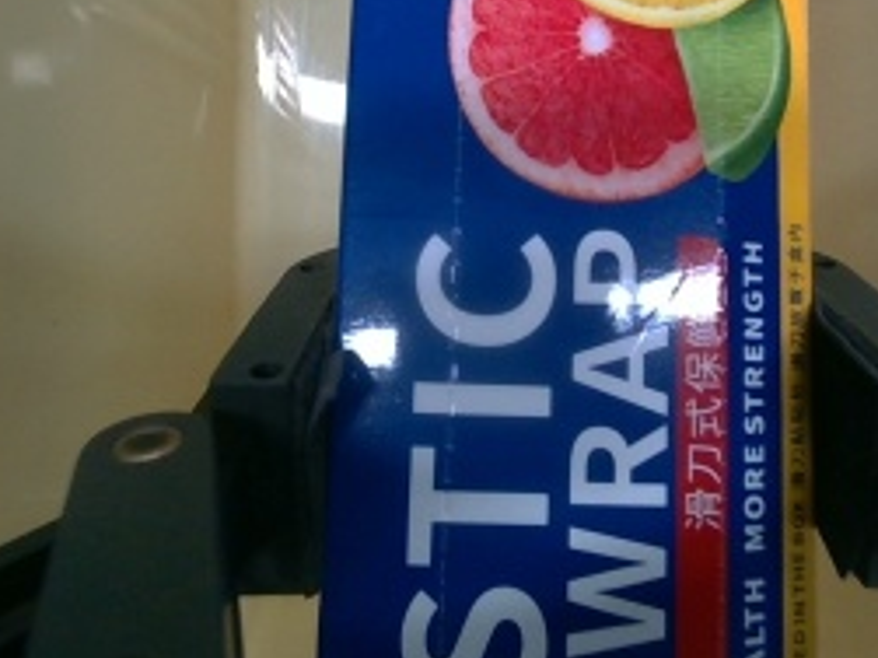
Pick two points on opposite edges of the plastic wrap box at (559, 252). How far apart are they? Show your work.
Real size ~ 5.2 cm
Opposite edges: (341, 252), (809, 252)
Size in pixels = 809 - 341 = 468 px
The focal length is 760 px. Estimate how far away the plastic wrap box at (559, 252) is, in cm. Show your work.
Distance from the camera = focal length * real size / size in pixels = 760 * 5.2 / 468 = 8.4 cm
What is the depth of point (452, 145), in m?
0.085
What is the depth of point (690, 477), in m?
0.080
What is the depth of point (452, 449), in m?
0.080
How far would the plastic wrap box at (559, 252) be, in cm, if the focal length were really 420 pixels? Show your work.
Distance from the camera = focal length * real size / size in pixels = 420 * 5.2 / 468 = 4.7 cm
